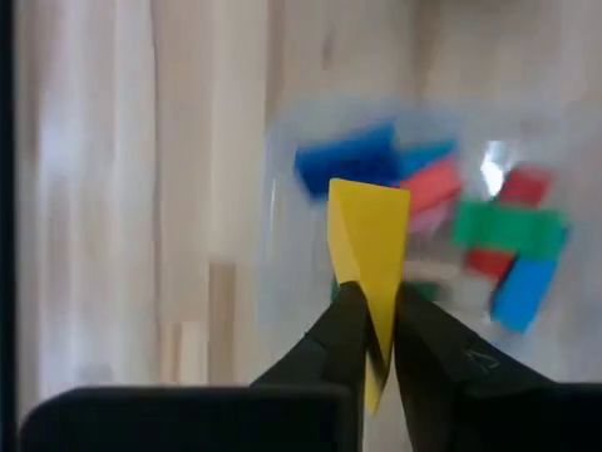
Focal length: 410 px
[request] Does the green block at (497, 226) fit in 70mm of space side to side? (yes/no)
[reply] yes
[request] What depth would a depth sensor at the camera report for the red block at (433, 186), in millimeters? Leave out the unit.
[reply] 264
